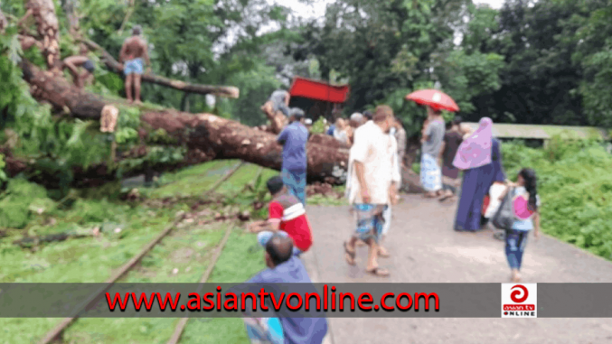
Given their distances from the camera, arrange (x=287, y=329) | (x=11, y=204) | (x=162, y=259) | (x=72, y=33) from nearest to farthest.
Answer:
(x=287, y=329)
(x=162, y=259)
(x=11, y=204)
(x=72, y=33)

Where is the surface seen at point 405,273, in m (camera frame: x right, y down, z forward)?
(1.16, 1.18, 5.30)

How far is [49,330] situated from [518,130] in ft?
47.3

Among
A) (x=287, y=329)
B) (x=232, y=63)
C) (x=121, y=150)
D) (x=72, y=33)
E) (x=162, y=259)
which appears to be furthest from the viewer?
(x=232, y=63)

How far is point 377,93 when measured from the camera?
16.3m

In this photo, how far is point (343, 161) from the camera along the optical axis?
35.3ft

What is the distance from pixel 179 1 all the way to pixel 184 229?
1201 centimetres

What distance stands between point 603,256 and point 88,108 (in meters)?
9.08

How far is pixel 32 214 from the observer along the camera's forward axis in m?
8.11

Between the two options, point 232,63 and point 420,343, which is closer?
point 420,343

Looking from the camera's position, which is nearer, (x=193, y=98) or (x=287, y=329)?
(x=287, y=329)

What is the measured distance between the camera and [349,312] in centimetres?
426

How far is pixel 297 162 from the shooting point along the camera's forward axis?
6575 millimetres

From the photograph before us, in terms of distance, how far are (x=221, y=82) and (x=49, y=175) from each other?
493 inches

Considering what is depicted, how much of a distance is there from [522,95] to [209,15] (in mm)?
13550

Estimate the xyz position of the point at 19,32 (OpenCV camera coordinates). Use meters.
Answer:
(-5.70, -2.77, 9.12)

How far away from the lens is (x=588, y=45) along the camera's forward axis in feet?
48.4

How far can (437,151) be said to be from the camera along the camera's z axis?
9.74m

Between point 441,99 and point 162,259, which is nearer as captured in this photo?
point 162,259

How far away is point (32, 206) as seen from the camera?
318 inches

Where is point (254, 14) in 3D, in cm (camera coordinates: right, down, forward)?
(-232, -708, 2059)

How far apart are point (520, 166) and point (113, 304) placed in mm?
11062

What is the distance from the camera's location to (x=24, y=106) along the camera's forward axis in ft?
27.0
